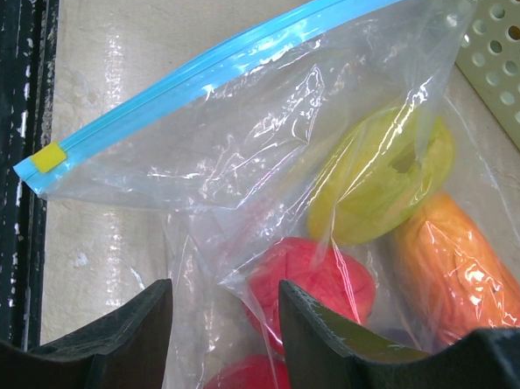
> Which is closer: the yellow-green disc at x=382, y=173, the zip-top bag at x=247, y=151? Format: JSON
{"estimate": "yellow-green disc"}
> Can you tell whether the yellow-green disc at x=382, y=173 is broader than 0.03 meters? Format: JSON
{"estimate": true}
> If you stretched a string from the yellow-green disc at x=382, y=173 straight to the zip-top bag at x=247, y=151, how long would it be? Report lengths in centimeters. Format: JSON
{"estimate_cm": 8.8}
